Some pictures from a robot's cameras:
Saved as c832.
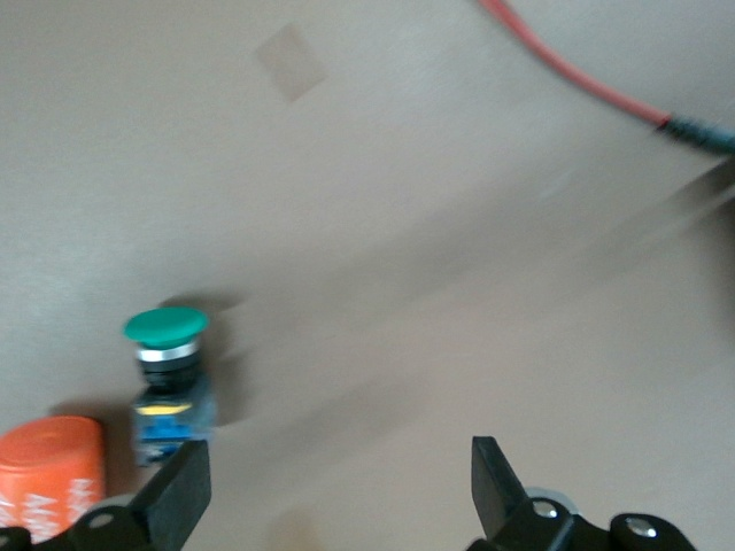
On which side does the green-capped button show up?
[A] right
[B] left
[B] left
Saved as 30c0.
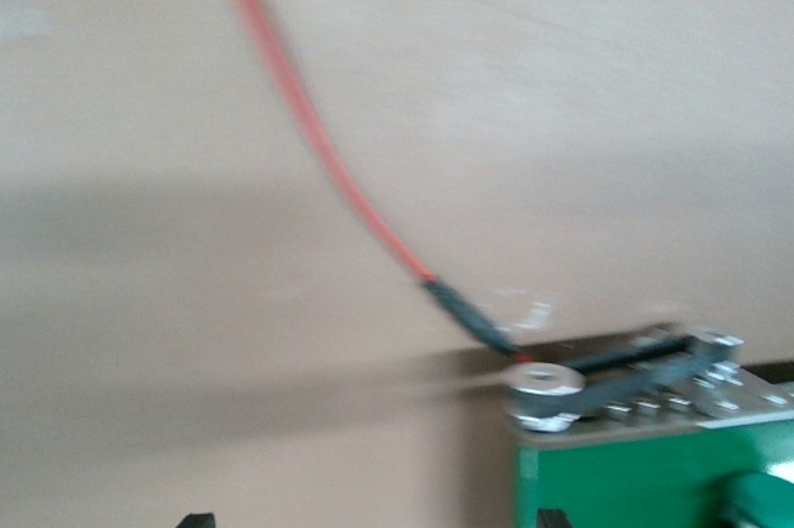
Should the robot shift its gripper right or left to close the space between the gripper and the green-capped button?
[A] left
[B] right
[B] right
